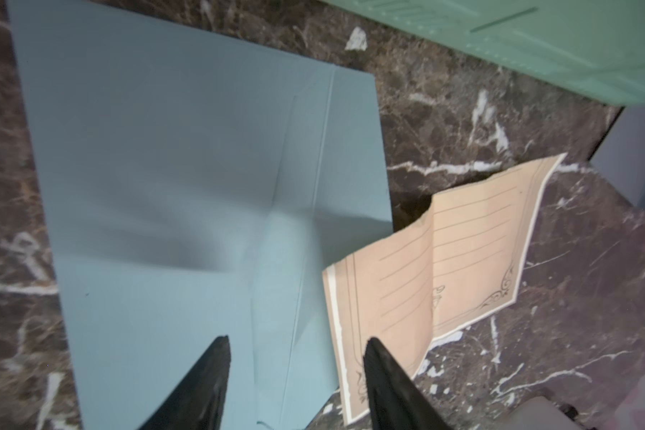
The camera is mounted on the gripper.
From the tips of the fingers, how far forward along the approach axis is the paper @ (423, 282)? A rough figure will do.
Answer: 6 centimetres
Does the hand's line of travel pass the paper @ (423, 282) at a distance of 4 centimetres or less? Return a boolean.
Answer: false
